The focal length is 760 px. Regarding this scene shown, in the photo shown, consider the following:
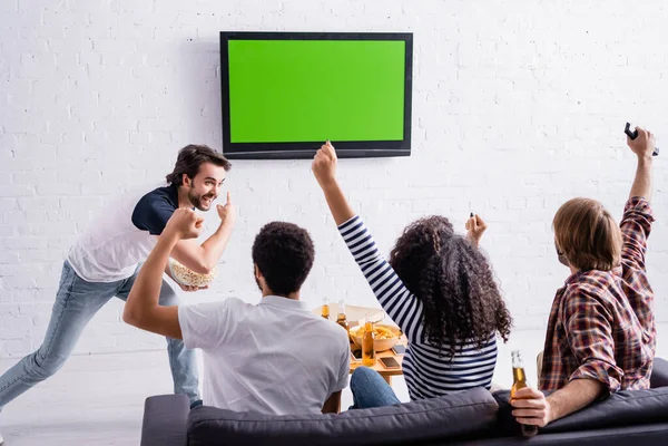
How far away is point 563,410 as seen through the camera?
5.54 feet

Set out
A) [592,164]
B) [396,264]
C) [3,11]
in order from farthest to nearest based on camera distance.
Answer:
1. [592,164]
2. [3,11]
3. [396,264]

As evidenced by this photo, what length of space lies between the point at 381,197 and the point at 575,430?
281 centimetres

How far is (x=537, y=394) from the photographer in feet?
5.35

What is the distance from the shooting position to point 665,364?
2.42m

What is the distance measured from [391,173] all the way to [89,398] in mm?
2039

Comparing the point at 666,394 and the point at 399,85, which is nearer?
the point at 666,394

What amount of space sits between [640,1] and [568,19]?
0.47 meters

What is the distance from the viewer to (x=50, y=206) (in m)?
4.09

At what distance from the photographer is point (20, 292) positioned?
13.6 feet

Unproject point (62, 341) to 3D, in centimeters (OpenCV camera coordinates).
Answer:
(-108, 47, 302)

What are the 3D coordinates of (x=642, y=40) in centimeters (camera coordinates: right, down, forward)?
(185, -109, 454)

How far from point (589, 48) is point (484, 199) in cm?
108

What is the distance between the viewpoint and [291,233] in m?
2.00

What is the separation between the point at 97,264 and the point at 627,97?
3269mm

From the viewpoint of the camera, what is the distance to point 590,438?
1.69 meters

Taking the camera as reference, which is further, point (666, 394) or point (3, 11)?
point (3, 11)

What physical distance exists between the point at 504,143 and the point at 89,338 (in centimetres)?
264

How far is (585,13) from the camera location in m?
4.46

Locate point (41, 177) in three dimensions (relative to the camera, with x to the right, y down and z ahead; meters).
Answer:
(-1.56, -0.24, 4.06)

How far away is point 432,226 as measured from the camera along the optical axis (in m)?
2.07

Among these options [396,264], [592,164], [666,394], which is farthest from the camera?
[592,164]

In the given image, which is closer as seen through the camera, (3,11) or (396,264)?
(396,264)
